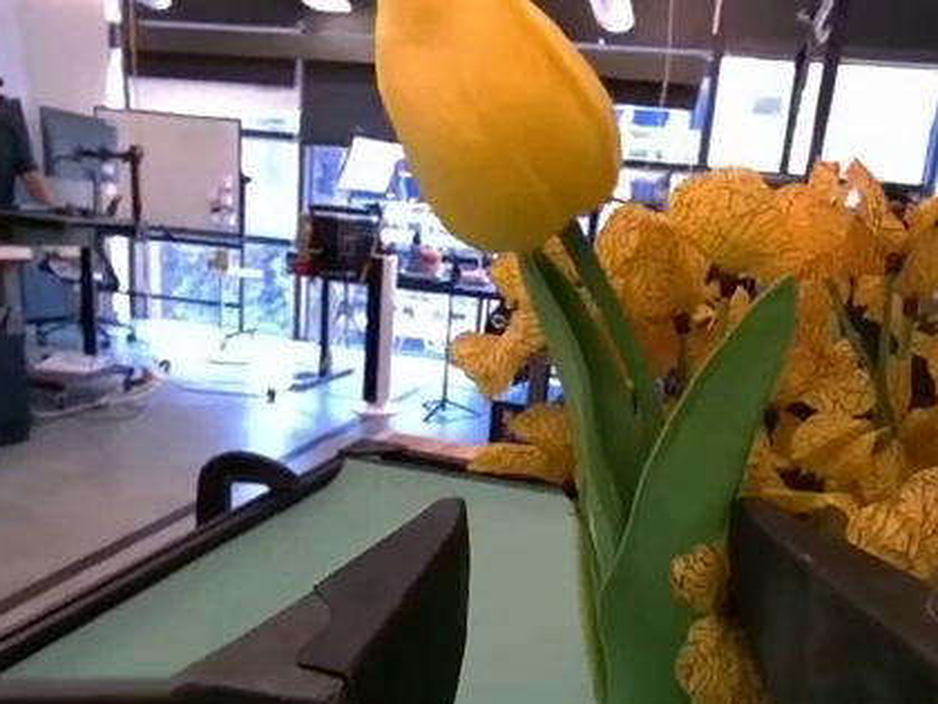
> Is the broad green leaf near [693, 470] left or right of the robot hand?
Right.
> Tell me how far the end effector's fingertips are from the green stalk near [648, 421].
My estimate: 1.9 cm.
